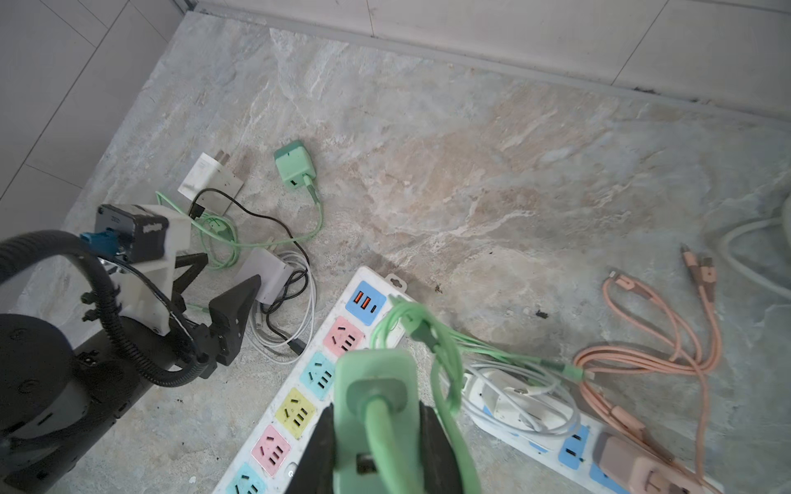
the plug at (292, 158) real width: 44 millimeters
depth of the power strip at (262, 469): 279 millimeters
